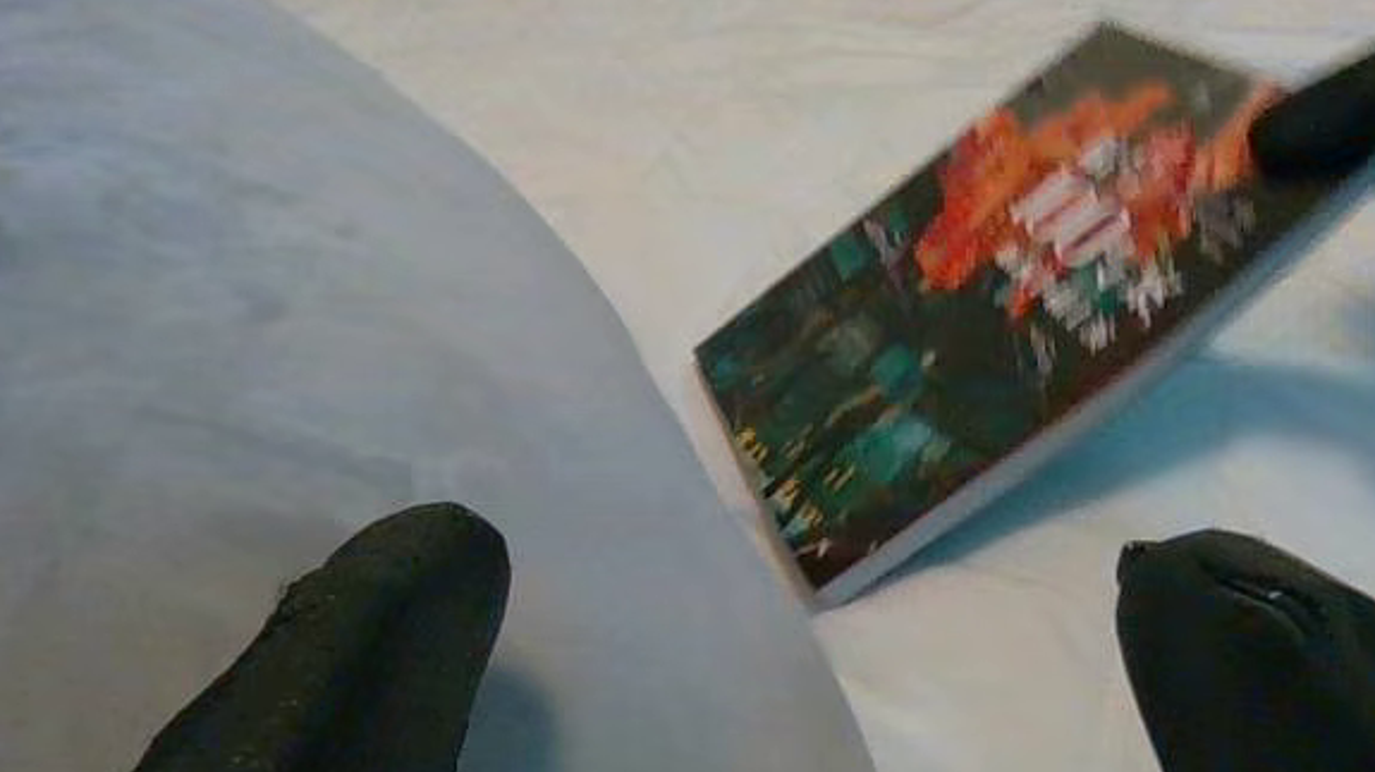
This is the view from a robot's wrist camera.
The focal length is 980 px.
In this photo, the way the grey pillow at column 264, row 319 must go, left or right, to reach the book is right.
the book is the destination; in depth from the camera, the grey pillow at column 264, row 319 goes farther
